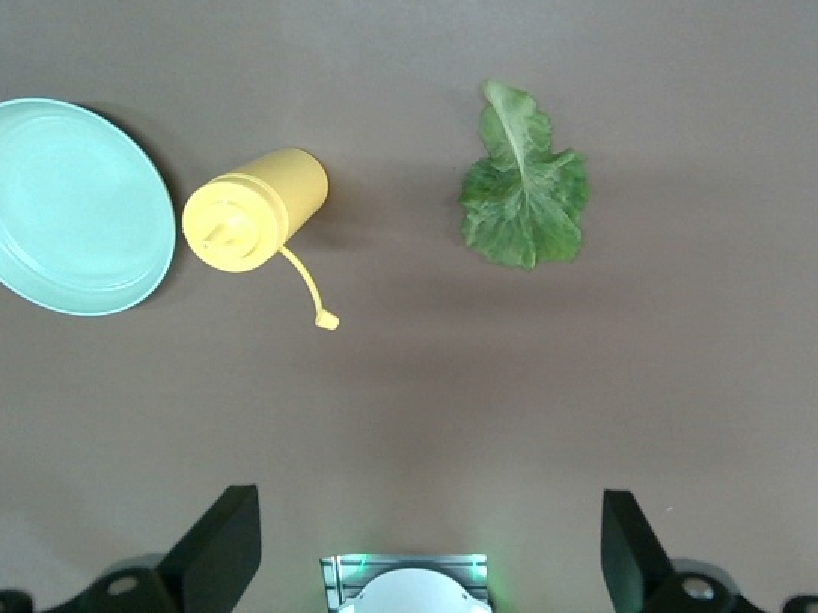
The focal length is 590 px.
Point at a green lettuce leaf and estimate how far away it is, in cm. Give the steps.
Location: (526, 190)
Edge pixels: (511, 266), (542, 114)
Span in the image = √((542 - 511)² + (266 - 114)²) = 155 px
True span ≈ 14.0 cm
Depth = focal length × true span / span in the image = 590 × 14.0 / 155 = 53.3 cm
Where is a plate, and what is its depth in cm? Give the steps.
Location: (82, 208)
Edge pixels: (82, 109), (82, 314)
Span in the image = 314 - 109 = 205 px
True span ≈ 19.4 cm
Depth = focal length × true span / span in the image = 590 × 19.4 / 205 = 55.8 cm
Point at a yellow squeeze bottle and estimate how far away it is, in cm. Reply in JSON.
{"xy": [241, 219], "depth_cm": 37.1}
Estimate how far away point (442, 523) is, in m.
0.68
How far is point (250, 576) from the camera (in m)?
0.14
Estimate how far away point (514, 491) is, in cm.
66.0
